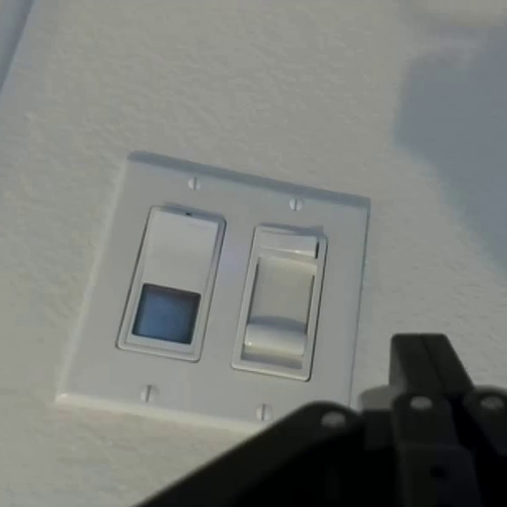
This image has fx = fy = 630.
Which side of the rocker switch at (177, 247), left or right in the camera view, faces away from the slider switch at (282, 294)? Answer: Left.
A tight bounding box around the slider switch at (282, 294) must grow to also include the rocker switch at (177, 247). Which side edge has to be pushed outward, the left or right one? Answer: Left.
